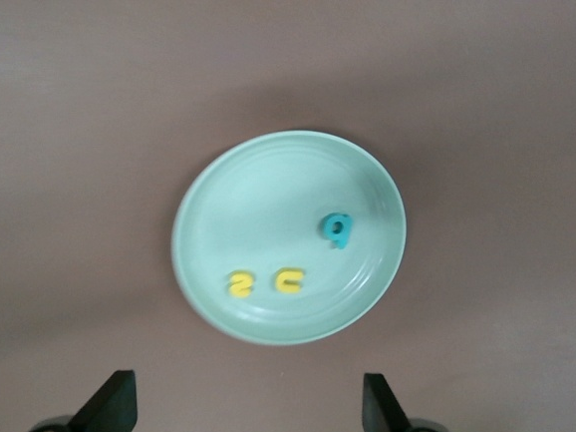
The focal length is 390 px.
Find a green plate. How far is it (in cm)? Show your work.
Position in the image: (274, 269)
Opposite edges: (172, 237), (405, 237)
Span in pixels = 405 - 172 = 233 px
Physical span ≈ 19.9 cm
Depth = focal length * physical span / span in pixels = 390 * 19.9 / 233 = 33.3 cm
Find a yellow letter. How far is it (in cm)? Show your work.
Position in the image: (241, 279)
Opposite edges: (240, 297), (242, 272)
Span in pixels = sqrt((242 - 240)^2 + (297 - 272)^2) = 25 px
Physical span ≈ 2.4 cm
Depth = focal length * physical span / span in pixels = 390 * 2.4 / 25 = 37.4 cm
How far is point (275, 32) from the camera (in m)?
0.28
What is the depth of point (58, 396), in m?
0.39
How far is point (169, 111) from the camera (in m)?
0.30
